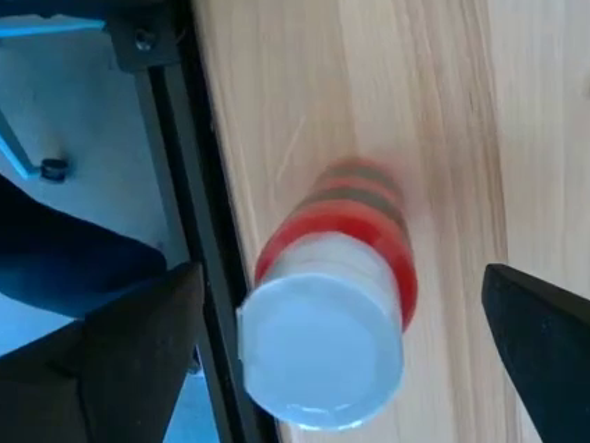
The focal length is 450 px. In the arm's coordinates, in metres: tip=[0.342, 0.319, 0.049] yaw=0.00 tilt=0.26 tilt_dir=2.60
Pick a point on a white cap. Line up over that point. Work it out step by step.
White cap: pixel (327, 335)
Going straight down, the gripper lands at: (349, 282)
Gap right in the image ~ 0.002 m
Gap up in the image ~ 0.009 m, ignoring height (the point only appears below the landing spot because of the viewpoint)
Image right, in the arm's axes = (cos(yaw), sin(yaw)) = (cos(0.00), sin(0.00)) = (1.000, 0.000)
Image up, in the arm's axes = (-sin(yaw), cos(yaw)) = (0.000, 1.000)
Move = gap right * image right + gap up * image up = 0.002 * (1.000, 0.000) + 0.009 * (0.000, 1.000) = (0.002, 0.009) m
Goal = tip + move = (0.342, 0.319) + (0.002, 0.009) = (0.344, 0.328) m
Length of the move = sqrt(0.002**2 + 0.009**2) = 0.009 m
Lined up to begin with (within 0.02 m)? 0.009 < 0.02, so yes
